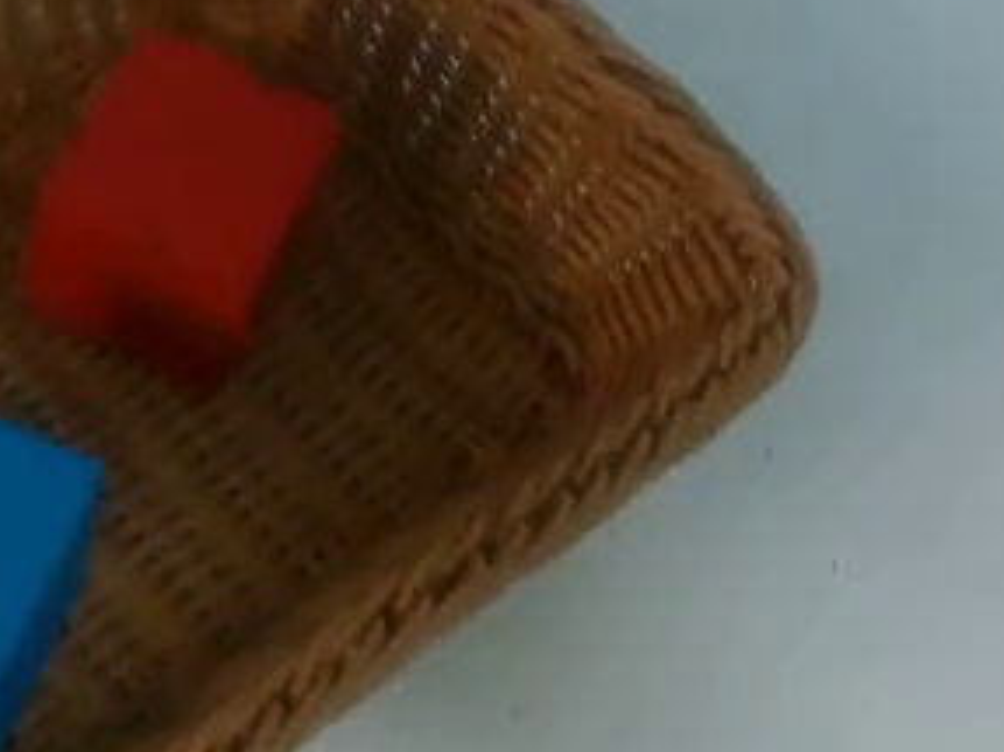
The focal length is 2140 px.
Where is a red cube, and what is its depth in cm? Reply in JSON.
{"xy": [183, 183], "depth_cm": 43.3}
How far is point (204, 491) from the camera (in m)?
0.46
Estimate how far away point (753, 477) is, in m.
0.49
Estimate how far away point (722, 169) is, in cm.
44.9
